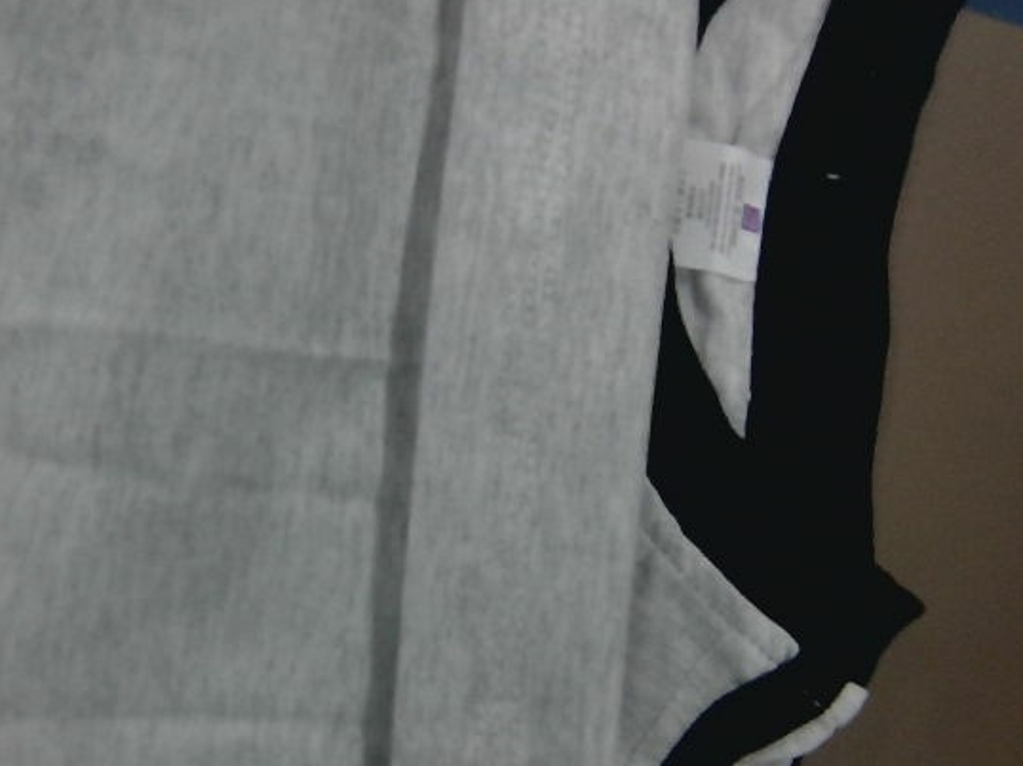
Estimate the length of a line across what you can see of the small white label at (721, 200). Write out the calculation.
Real span ~ 2.5 cm
Opposite edges: (711, 271), (730, 145)
Span in pixels = sqrt((730 - 711)**2 + (271 - 145)**2) = 127 px
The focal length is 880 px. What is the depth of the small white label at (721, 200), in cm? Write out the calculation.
Depth = focal length * real span / span in pixels = 880 * 2.5 / 127 = 17.3 cm
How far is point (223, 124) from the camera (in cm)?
14.8
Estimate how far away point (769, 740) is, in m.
0.166
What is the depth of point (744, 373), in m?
0.172
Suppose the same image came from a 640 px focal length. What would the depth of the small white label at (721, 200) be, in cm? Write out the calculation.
Depth = focal length * real span / span in pixels = 640 * 2.5 / 127 = 12.6 cm
